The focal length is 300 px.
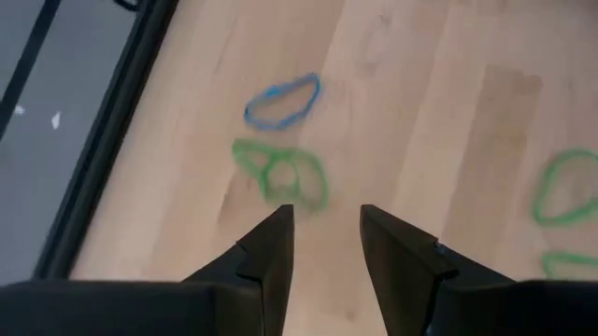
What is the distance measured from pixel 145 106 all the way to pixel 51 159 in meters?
1.366

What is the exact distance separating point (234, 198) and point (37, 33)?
1.722 meters

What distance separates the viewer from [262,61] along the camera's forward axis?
282 millimetres

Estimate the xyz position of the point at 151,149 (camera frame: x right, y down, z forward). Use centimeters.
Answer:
(-13.9, -2.0, 28.0)

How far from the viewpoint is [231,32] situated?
0.288 meters

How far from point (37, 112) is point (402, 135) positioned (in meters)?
1.649

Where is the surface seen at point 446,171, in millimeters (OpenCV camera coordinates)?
(123, 0, 257)

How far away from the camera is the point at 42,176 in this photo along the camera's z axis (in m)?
1.283

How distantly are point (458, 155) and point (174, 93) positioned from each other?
0.262 metres

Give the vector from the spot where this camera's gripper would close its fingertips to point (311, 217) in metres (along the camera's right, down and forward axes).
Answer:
(-0.001, 0.021, 0.152)

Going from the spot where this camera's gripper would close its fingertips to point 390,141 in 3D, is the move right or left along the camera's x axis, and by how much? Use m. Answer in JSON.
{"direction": "right", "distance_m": 0.067}

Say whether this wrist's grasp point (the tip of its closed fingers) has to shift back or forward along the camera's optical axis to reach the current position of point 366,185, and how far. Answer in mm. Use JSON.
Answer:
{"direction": "forward", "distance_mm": 151}

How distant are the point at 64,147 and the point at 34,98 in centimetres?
27.3

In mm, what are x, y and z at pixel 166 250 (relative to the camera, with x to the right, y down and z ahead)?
(-120, 71, 268)

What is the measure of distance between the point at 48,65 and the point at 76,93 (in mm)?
195

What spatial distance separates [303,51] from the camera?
0.917ft

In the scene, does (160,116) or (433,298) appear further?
(160,116)

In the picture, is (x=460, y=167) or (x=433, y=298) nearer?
(x=433, y=298)

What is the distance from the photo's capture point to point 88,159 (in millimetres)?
267

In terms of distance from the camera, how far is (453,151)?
0.847 feet

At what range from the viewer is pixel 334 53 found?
0.277 metres

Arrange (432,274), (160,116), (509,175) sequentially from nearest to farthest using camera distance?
(432,274), (509,175), (160,116)

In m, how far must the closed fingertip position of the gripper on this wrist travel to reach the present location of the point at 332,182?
0.155

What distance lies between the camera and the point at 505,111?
0.848 feet

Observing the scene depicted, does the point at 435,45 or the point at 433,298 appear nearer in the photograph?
the point at 433,298

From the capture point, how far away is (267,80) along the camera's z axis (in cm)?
27.9

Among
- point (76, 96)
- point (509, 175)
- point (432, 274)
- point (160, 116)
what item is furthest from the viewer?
point (76, 96)
